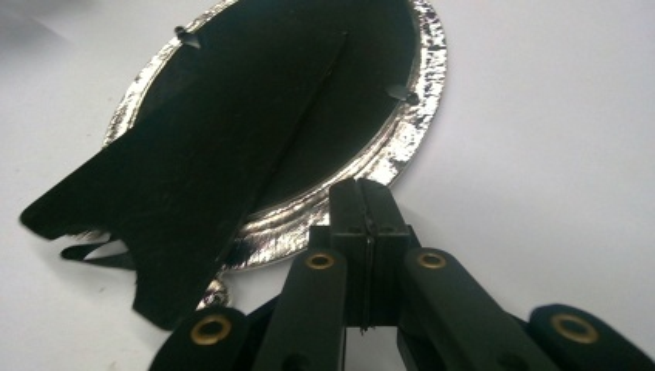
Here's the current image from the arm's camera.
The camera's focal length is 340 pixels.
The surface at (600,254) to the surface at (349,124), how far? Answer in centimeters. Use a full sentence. Measured point to point, the surface at (600,254) and the surface at (349,124) are 9.2 cm apart.
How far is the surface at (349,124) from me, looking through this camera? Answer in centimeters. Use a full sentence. The surface at (349,124) has a depth from the camera of 12.4 cm.
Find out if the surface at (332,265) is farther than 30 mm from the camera yes
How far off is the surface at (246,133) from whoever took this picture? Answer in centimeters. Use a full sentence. The distance from the camera to the surface at (246,133) is 12.8 cm.
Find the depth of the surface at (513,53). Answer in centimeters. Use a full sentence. The camera is separated from the surface at (513,53) by 15.3 cm.
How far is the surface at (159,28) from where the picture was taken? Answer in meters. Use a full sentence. Along the camera's viewing axis, the surface at (159,28) is 0.178 m out.
